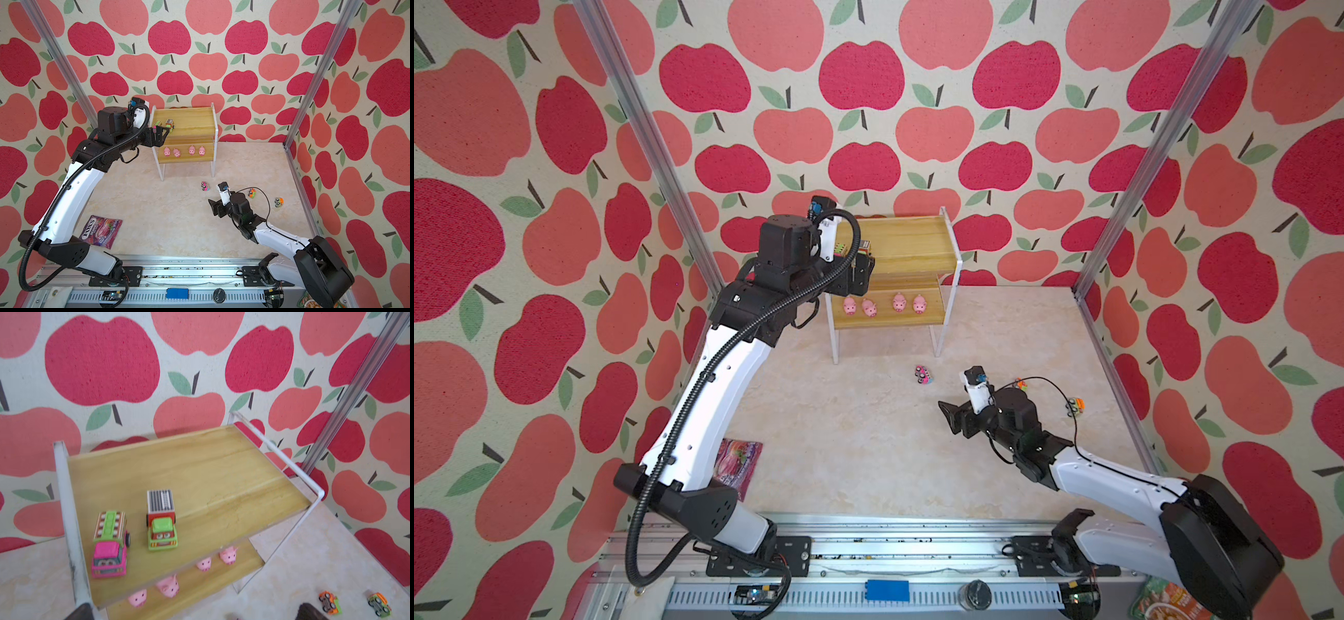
Query: How far to go forward till I'm level with the shelves @ (x=210, y=477)? Write numbers in words.
Result: two hundred eleven millimetres
Query: How far is the shelves @ (x=210, y=477) displaced sideways from the gripper fingers? Write numbers in words.
Result: eighteen millimetres right
